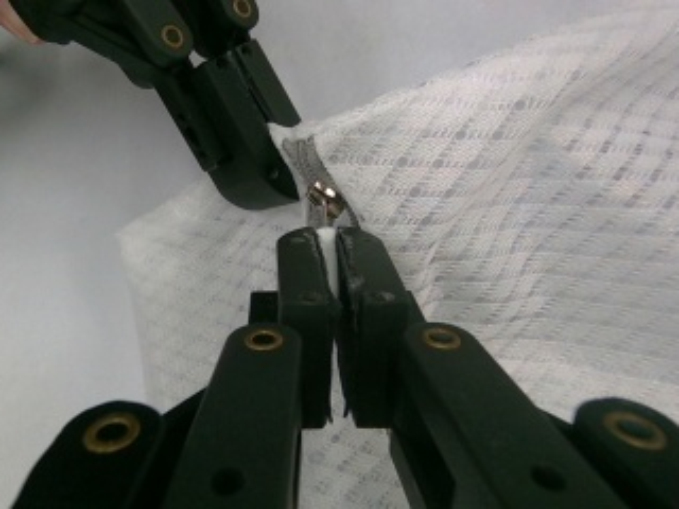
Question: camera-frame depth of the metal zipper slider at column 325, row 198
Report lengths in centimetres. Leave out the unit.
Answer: 10.1

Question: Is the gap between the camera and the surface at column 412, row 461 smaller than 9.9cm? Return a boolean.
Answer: True

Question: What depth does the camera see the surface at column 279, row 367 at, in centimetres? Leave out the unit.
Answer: 6.2

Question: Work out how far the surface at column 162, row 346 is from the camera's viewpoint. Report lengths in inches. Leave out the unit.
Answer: 5.9

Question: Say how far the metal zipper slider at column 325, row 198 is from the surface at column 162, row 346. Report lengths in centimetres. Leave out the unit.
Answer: 8.6

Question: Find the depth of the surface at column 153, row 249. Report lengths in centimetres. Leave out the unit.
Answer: 16.6

